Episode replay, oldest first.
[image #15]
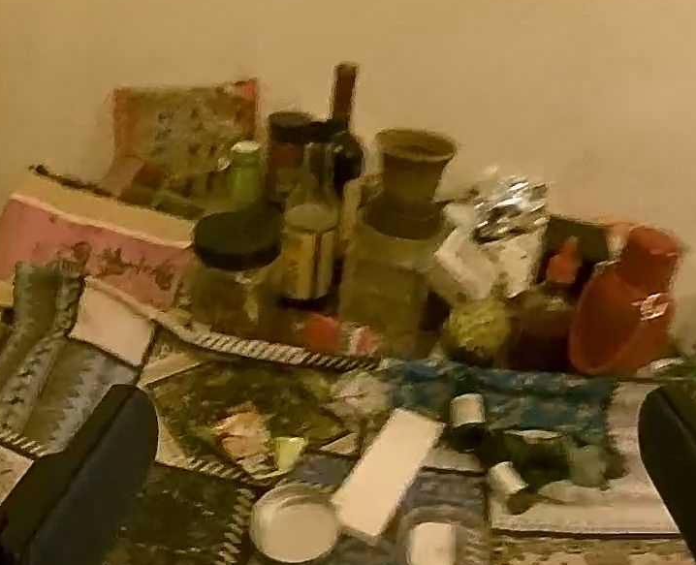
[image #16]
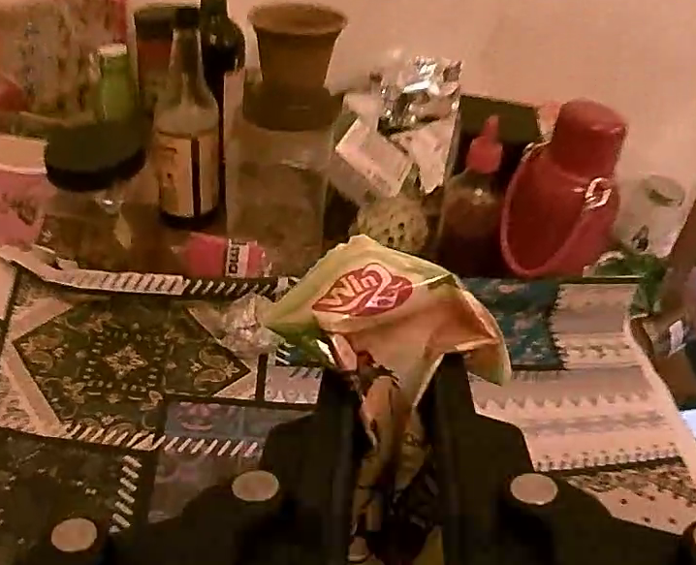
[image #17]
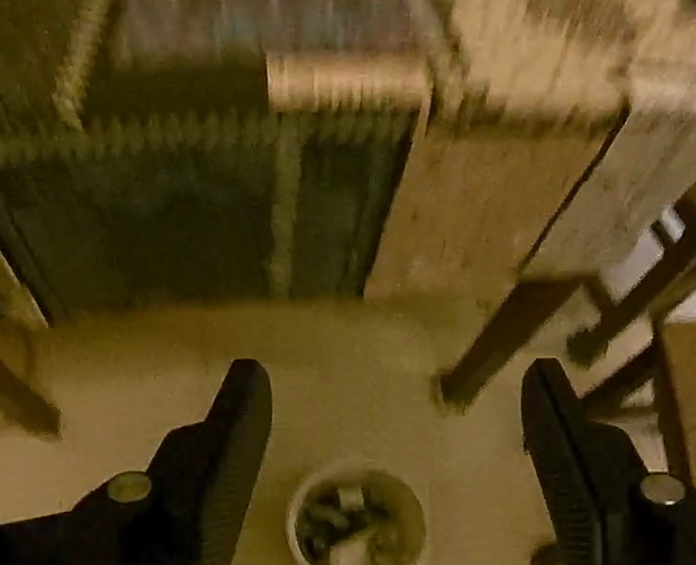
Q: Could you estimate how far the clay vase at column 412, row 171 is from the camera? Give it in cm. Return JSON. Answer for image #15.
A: {"value_cm": 56.6}
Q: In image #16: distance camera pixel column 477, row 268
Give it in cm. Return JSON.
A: {"value_cm": 53.9}
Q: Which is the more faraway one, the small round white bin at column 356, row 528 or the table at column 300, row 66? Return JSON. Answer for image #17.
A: {"value": "small round white bin"}
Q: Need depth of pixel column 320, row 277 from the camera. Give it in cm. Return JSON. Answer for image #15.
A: {"value_cm": 67.9}
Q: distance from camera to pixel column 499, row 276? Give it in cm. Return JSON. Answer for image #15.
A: {"value_cm": 74.6}
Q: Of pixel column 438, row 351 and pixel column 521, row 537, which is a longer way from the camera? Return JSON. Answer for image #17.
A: {"value": "pixel column 438, row 351"}
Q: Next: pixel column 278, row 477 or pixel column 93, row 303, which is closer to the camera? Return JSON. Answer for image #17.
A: {"value": "pixel column 93, row 303"}
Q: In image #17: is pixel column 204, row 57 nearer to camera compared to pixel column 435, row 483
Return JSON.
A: {"value": true}
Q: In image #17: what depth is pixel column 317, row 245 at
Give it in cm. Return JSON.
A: {"value_cm": 38.8}
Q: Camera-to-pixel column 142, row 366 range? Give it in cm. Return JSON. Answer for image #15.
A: {"value_cm": 56.5}
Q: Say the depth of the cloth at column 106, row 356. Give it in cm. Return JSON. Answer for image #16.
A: {"value_cm": 46.2}
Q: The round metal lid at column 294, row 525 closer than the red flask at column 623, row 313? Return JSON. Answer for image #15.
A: {"value": true}
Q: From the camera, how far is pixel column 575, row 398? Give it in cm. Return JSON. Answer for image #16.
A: {"value_cm": 46.4}
